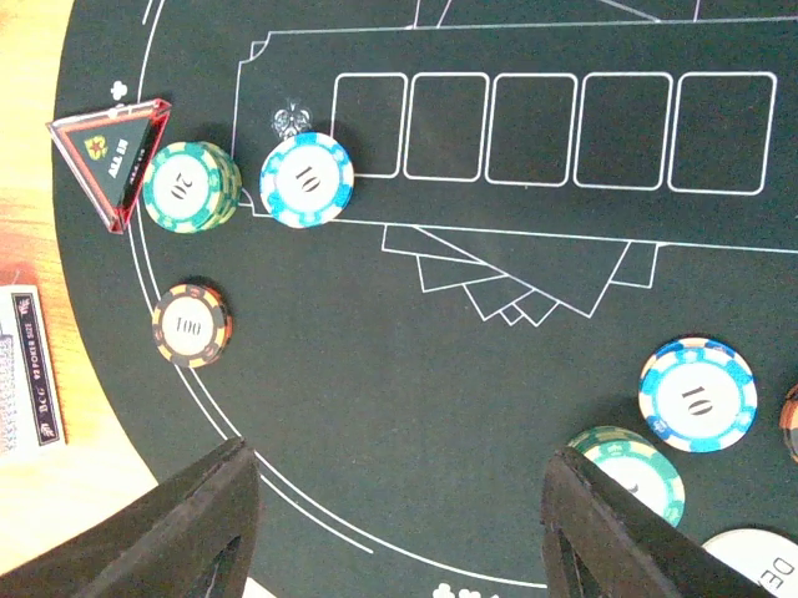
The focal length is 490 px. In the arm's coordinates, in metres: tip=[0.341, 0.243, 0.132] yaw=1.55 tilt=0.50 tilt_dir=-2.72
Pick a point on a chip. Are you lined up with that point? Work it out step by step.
Chip: at (306, 175)
Spot straight below the gripper: (469, 377)
Offset right in the picture ≈ -0.069 m
Offset up in the picture ≈ 0.087 m
Picture right, in the arm's axes = (cos(yaw), sin(yaw)) = (cos(1.55), sin(1.55)) = (0.021, 1.000)
Picture up, in the arm's axes = (-sin(yaw), cos(yaw)) = (-1.000, 0.021)
Move = offset right × picture right + offset up × picture up = -0.069 × (0.021, 1.000) + 0.087 × (-1.000, 0.021) = (-0.088, -0.067) m
Goal = tip + move = (0.341, 0.243) + (-0.088, -0.067) = (0.253, 0.176) m
Length of the move = √((-0.088)² + (-0.067)²) = 0.111 m
Lined up (within 0.02 m)? 0.111 ≥ 0.02, so no
